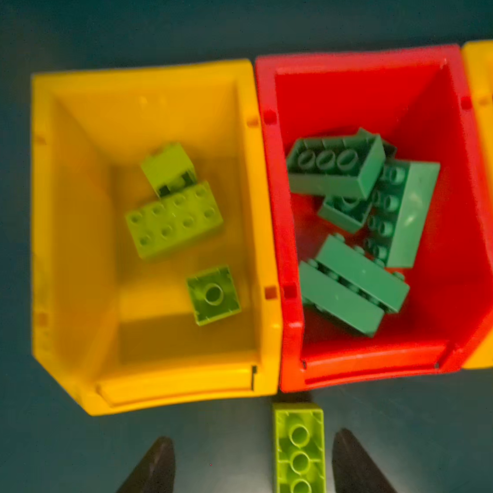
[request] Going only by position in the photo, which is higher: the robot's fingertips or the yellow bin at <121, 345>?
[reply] the yellow bin at <121, 345>
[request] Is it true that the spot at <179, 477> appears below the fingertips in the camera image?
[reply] yes
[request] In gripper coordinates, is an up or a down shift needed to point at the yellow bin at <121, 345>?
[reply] down
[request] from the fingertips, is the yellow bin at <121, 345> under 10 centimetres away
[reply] no
